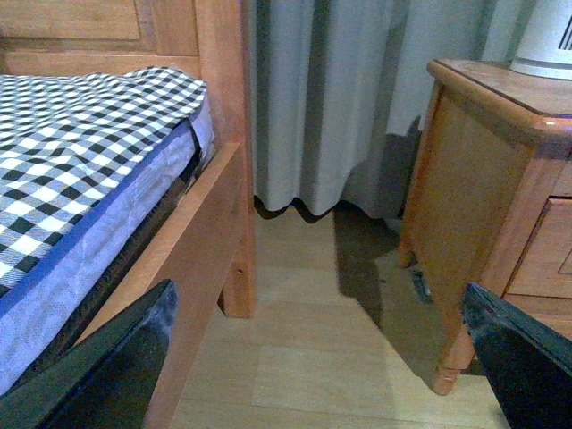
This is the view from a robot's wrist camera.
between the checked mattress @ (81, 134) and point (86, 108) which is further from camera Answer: Point (86, 108), it's more distant.
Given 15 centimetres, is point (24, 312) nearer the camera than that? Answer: No.
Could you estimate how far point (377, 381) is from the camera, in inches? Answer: Approximately 25.1 inches.
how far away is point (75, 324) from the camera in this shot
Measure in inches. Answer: 8.8 inches or so.
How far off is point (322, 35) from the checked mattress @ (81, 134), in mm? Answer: Estimated: 695 millimetres.
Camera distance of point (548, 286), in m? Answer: Estimated at 0.473 metres.
